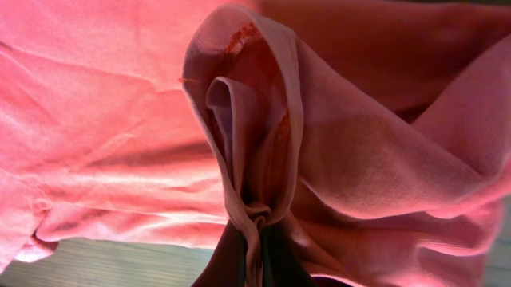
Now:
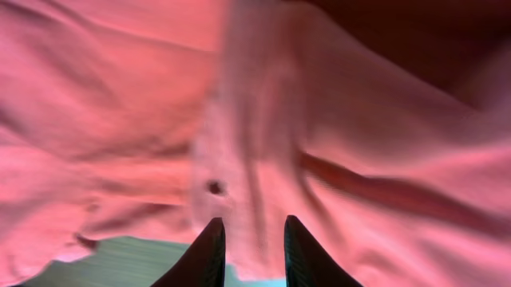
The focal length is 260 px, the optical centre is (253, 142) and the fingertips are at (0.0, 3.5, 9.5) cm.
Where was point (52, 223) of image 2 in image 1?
[7, 227]
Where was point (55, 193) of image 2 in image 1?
[7, 200]
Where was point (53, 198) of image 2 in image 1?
[5, 205]
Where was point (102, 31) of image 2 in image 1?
[32, 59]
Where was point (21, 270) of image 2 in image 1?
out of view
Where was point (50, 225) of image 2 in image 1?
[6, 229]
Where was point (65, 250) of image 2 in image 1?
[25, 251]
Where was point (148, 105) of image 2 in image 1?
[79, 121]
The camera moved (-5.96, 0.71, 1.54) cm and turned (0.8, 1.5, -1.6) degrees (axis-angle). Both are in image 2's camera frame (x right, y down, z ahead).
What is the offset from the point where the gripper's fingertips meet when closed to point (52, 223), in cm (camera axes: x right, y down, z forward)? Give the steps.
In image 1: (7, 227)
Lens distortion: small
Without the rotation = (7, 227) rotated by (-0.8, -1.5, 1.6) degrees = (-10, 226)
Shift in x = -10 − 52 = -62 px
Pixels from centre = -10 − 253 = -263 px
Depth = (focal length × move right − pixels from centre × move ahead) ÷ shift = (260 × (-5.96) − (-263) × 1.54) ÷ (-62) = (-1549.6 − (-405.02)) ÷ (-62) = -1144.58 ÷ (-62) = 18.5 cm
Right of the camera ≈ -14.5 cm
Down from the camera ≈ 5.8 cm
From the fingertips = (right, down, depth) − fingertips = (-14.5, 5.8, 18.5) − (0.0, 3.5, 9.5) = (-14.5, 2.3, 9.0) cm
Between the fingers? no
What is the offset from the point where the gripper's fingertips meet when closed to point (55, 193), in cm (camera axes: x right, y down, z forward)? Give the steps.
In image 1: (7, 200)
Lens distortion: small
Without the rotation = (7, 200) rotated by (-0.8, -1.5, 1.6) degrees = (-9, 198)
Shift in x = -9 − 55 = -64 px
Pixels from centre = -9 − 253 = -262 px
Depth = (focal length × move right − pixels from centre × move ahead) ÷ shift = (260 × (-5.96) − (-262) × 1.54) ÷ (-64) = (-1549.6 − (-403.48)) ÷ (-64) = -1146.12 ÷ (-64) = 17.9 cm
Right of the camera ≈ -13.8 cm
Down from the camera ≈ 3.6 cm
From the fingertips = (right, down, depth) − fingertips = (-13.8, 3.6, 17.9) − (0.0, 3.5, 9.5) = (-13.8, 0.1, 8.4) cm
Between the fingers? no
